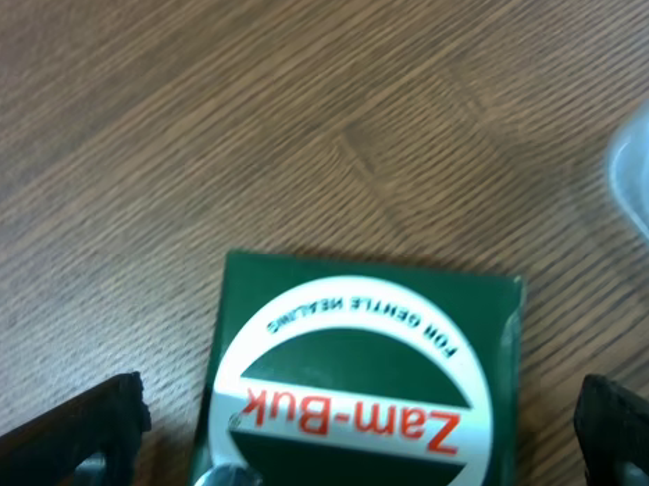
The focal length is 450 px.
**distance from camera to the small green box seen at <360, 397> in metres? Use a full sentence.**
Relative to the camera, the small green box seen at <360, 397> sits at a depth of 0.09 meters.

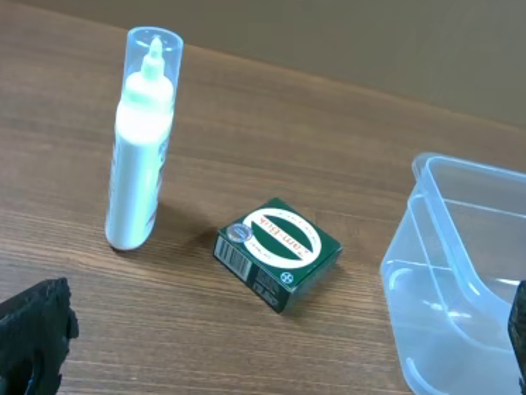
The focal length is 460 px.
**distance from camera to the small green box seen at <275, 251> in metres? Use a full sentence.**
Relative to the camera, the small green box seen at <275, 251> sits at a depth of 0.30 meters.

